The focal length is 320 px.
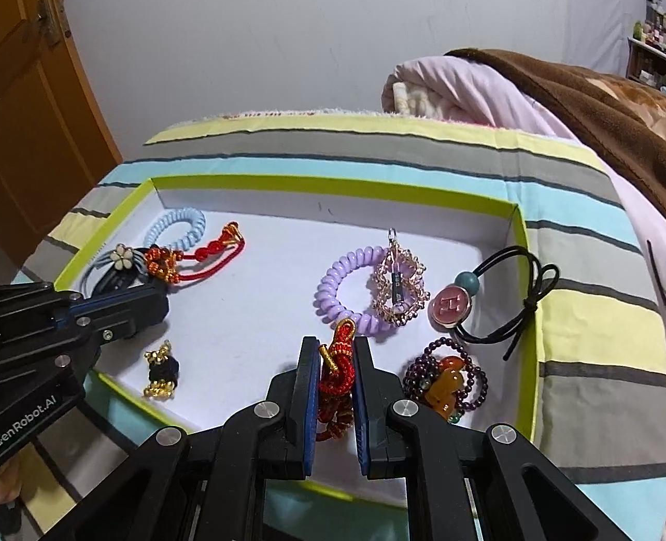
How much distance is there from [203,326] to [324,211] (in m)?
0.103

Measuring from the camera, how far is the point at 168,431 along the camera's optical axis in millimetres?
64

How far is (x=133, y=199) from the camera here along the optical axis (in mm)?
224

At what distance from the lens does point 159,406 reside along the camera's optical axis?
0.135 metres

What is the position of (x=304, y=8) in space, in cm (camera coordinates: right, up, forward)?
(-10.2, 94.4, 85.7)

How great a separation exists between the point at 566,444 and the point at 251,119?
1.396 feet

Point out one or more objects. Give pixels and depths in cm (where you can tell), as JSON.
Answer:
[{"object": "pink-button tie", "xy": [448, 305]}, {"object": "orange door", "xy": [8, 90]}, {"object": "purple bead bracelet", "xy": [443, 381]}, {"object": "purple coil tie", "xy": [355, 293]}, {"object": "gold pendant", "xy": [399, 290], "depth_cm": 14.4}, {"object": "red cord bracelet", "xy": [337, 375]}]

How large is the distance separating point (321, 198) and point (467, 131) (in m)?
0.183

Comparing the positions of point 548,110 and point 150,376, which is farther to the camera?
point 548,110

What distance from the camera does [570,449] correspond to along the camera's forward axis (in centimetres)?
9.3

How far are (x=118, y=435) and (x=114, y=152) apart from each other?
1.004 metres

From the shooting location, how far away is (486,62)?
430mm

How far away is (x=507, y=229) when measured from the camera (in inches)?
6.29

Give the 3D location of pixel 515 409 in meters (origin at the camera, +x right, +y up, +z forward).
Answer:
(0.069, -0.053, 0.098)

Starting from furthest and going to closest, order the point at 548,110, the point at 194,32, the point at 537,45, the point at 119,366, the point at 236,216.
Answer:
the point at 537,45, the point at 194,32, the point at 548,110, the point at 236,216, the point at 119,366

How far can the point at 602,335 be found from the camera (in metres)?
0.121

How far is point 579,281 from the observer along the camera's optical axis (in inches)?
5.73

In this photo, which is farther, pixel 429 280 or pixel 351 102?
pixel 351 102
